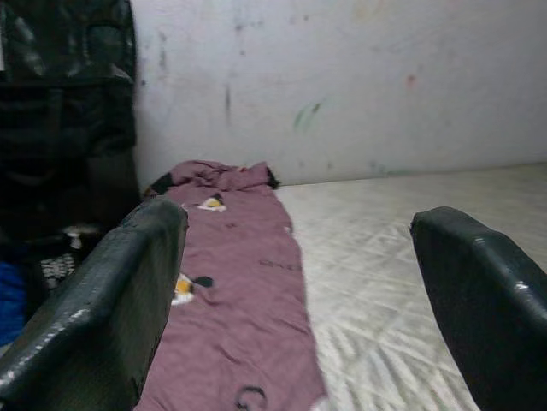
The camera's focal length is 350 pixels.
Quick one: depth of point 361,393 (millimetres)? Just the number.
491
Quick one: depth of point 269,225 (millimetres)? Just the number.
990
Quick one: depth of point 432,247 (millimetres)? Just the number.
92
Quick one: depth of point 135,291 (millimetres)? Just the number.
65
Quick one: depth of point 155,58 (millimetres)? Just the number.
1304
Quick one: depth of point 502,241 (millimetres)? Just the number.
73
